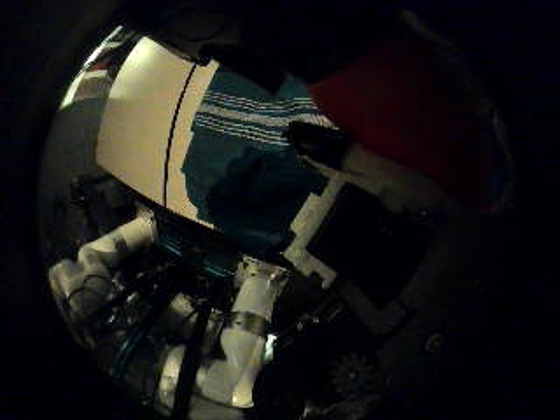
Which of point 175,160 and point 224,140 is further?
point 175,160

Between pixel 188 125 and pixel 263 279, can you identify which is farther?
pixel 263 279

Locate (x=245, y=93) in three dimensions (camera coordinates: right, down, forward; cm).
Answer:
(-5.3, -18.4, 17.0)

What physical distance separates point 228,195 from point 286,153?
11.0 cm

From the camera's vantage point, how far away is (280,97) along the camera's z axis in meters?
0.163

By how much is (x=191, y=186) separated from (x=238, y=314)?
274mm

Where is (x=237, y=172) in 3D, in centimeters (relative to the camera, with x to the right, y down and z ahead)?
(-6.1, -5.0, 18.6)

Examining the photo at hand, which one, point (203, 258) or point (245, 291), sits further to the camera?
point (203, 258)

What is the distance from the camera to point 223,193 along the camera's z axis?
0.673 ft

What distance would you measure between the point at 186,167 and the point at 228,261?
28.0cm

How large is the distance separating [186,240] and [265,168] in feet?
1.204

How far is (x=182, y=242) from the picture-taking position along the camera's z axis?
0.365 metres

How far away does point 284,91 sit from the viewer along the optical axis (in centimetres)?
15.8

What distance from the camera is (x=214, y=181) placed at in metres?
0.199

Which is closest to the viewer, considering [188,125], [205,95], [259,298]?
[205,95]

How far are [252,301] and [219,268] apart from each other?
0.568ft

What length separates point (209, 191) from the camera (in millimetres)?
209

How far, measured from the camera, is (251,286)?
0.304 meters

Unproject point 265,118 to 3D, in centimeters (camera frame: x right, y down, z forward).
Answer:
(-2.0, -13.2, 17.5)

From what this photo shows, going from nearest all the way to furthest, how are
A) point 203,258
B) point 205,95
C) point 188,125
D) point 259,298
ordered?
point 205,95, point 188,125, point 259,298, point 203,258

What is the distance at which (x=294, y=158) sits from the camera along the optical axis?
0.532ft

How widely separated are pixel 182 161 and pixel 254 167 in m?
0.182

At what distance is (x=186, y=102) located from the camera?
197 millimetres
